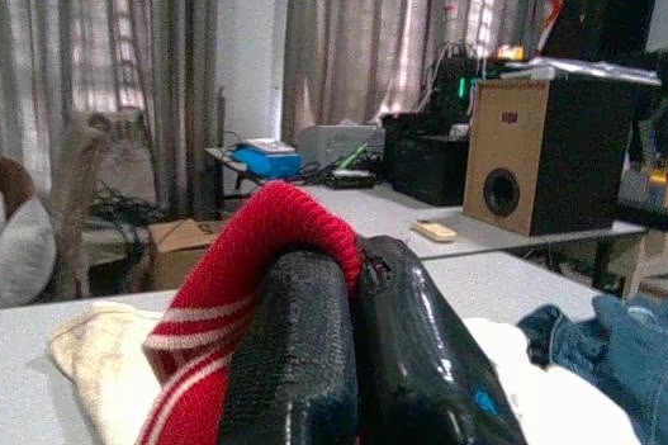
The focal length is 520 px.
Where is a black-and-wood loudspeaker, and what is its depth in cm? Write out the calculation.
Position in the image: (536, 155)
Endpoints: (537, 235), (557, 79)
Apparent span = sqrt((557 - 537)^2 + (235 - 79)^2) = 157 px
True span: about 32.5 cm
Depth = focal length * true span / apparent span = 520 * 32.5 / 157 = 107.6 cm
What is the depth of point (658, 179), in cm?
126.2
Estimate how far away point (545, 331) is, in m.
0.608
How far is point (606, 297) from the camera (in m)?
0.675
